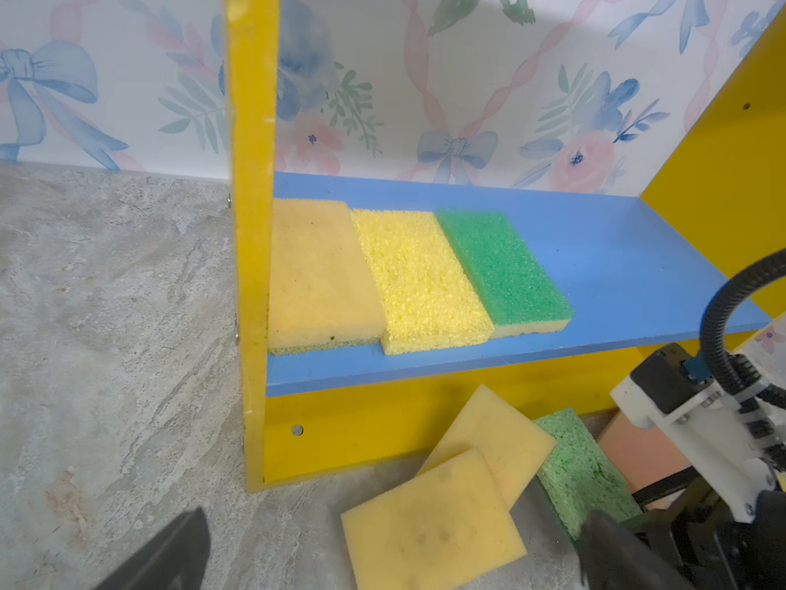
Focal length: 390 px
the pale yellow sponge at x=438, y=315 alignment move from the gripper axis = right 3.2 cm, then down 2.8 cm
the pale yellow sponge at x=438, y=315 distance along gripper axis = 16.1 cm
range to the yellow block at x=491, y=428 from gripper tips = 23.5 cm
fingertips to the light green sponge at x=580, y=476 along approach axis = 16.0 cm
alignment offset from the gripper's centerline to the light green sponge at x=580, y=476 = right 15.5 cm, then down 16.5 cm
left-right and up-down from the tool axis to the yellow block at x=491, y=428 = right 8.3 cm, then down 13.1 cm
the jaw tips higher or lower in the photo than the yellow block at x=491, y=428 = lower
